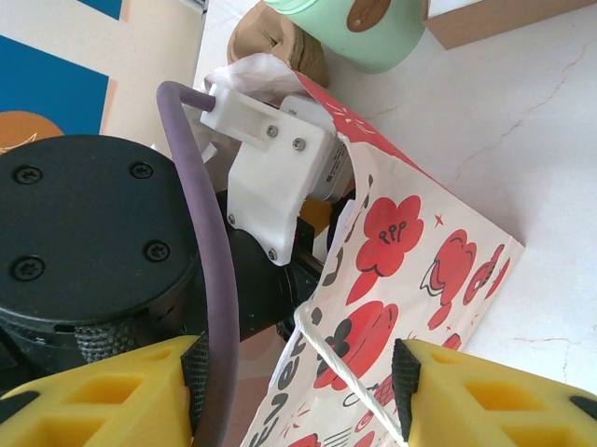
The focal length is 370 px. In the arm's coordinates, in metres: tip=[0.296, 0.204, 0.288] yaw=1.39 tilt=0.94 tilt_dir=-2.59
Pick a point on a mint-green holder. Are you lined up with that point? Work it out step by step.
Mint-green holder: pixel (374, 31)
Where the gripper would land if it went straight down: (530, 311)
Offset right in the picture ≈ -0.096 m
Offset up in the picture ≈ 0.266 m
Picture right, in the arm's axes = (cos(yaw), sin(yaw)) = (cos(1.39), sin(1.39)) = (0.180, 0.984)
Picture up, in the arm's axes = (-sin(yaw), cos(yaw)) = (-0.984, 0.180)
Move = offset right × picture right + offset up × picture up = -0.096 × (0.180, 0.984) + 0.266 × (-0.984, 0.180) = (-0.279, -0.047) m
New position = tip + move = (0.296, 0.204) + (-0.279, -0.047) = (0.017, 0.157) m
Length of the move = √((-0.279)² + (-0.047)²) = 0.283 m
Lined up (within 0.02 m)? 0.283 ≥ 0.02, so no
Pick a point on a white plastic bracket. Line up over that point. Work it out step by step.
White plastic bracket: pixel (271, 178)
Where the gripper would land if it went straight down: (530, 311)
Offset right in the picture ≈ -0.053 m
Offset up in the picture ≈ 0.067 m
Picture right, in the arm's axes = (cos(yaw), sin(yaw)) = (cos(1.39), sin(1.39)) = (0.180, 0.984)
Picture up, in the arm's axes = (-sin(yaw), cos(yaw)) = (-0.984, 0.180)
Move = offset right × picture right + offset up × picture up = -0.053 × (0.180, 0.984) + 0.067 × (-0.984, 0.180) = (-0.075, -0.040) m
New position = tip + move = (0.296, 0.204) + (-0.075, -0.040) = (0.221, 0.164) m
Length of the move = √((-0.075)² + (-0.040)²) = 0.085 m
Lined up before the move (within 0.02 m)? 0.085 ≥ 0.02, so no
